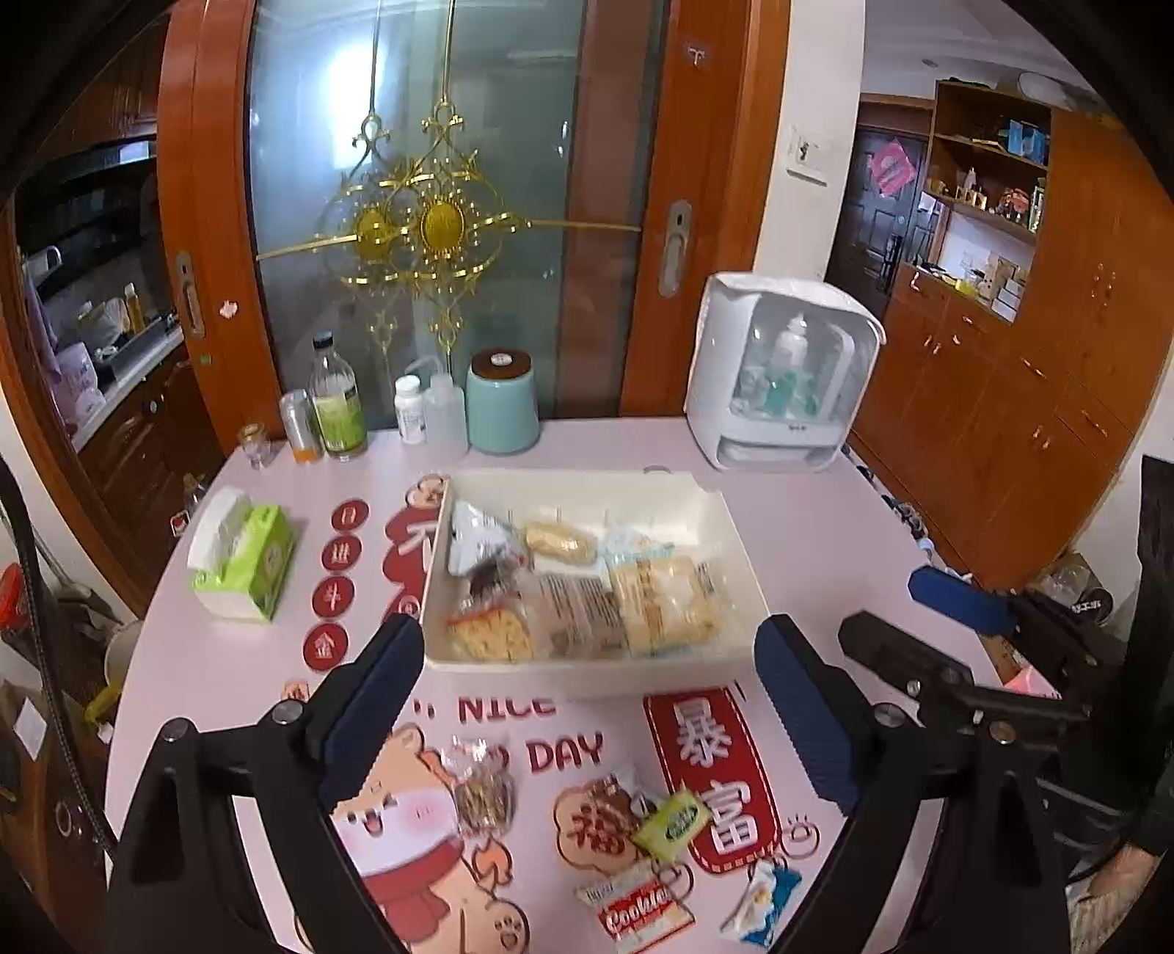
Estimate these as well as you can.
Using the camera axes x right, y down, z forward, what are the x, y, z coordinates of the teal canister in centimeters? (-11.2, -12.9, 61.9)
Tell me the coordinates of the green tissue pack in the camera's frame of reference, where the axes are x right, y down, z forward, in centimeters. (-37.4, 7.1, 39.5)
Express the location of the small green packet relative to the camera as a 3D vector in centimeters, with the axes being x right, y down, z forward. (7.3, 26.8, 29.8)
